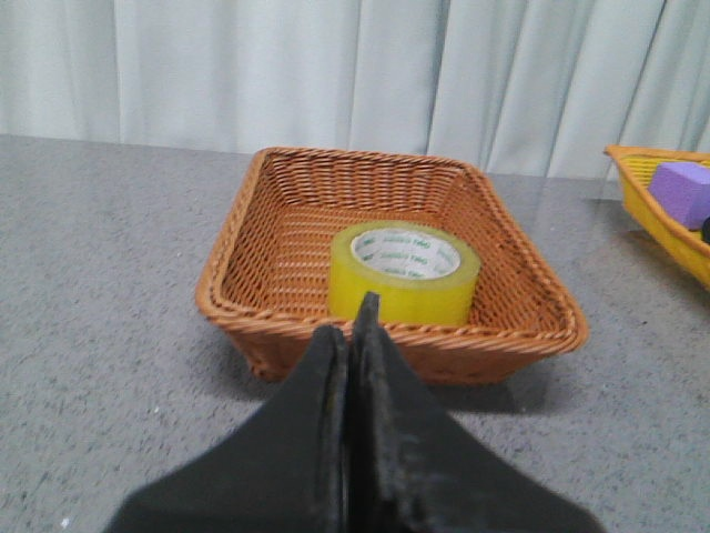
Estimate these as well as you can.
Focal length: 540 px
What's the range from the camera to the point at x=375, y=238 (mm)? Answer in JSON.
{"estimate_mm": 431}
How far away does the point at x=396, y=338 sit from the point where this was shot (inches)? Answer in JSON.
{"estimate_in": 12.0}
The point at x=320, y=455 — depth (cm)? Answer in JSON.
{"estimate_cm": 6.5}
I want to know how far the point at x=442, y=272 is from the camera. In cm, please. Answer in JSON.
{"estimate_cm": 42.2}
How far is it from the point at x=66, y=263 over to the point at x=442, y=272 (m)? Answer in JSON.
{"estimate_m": 0.315}
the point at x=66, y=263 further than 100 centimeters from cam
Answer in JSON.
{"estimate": false}
